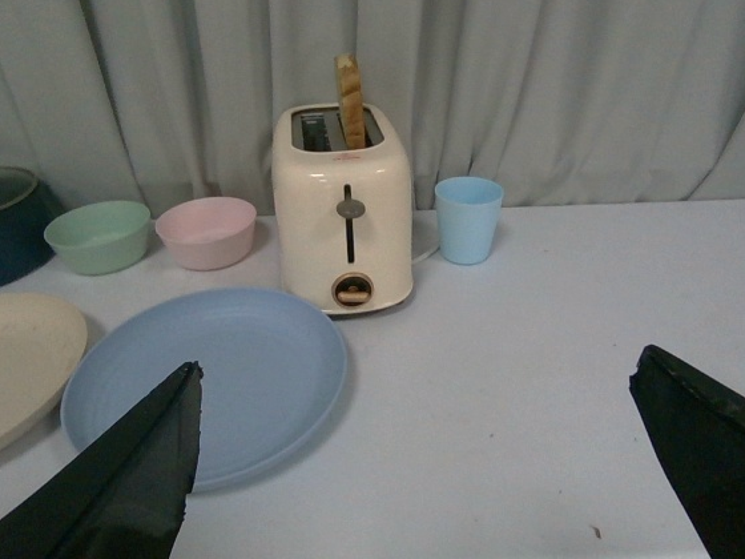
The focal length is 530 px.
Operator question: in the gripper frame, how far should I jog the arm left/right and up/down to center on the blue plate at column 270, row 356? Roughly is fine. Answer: left: 8 centimeters, down: 26 centimeters
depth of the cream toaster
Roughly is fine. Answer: 46 centimeters
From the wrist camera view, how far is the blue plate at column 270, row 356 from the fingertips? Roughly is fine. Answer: 41 centimeters
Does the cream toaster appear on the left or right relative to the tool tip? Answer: left
